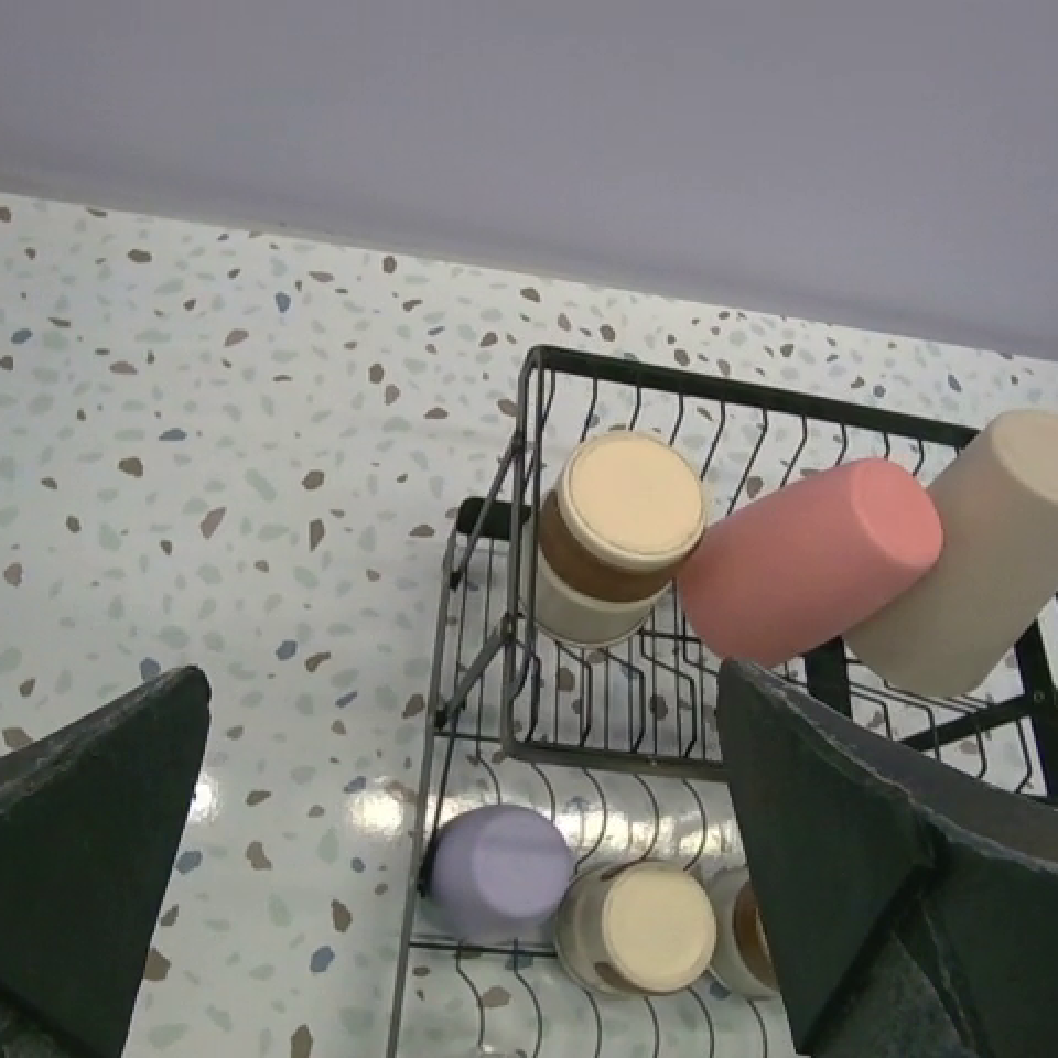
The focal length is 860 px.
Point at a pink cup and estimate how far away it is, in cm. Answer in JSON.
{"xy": [785, 574], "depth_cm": 37.4}
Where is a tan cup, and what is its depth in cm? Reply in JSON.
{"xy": [1023, 501], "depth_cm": 34.8}
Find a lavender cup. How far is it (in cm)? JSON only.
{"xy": [501, 860], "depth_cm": 43.0}
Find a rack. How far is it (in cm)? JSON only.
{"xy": [653, 799], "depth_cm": 59.5}
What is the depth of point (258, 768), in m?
0.552
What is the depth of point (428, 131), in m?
0.687
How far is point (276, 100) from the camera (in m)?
0.667
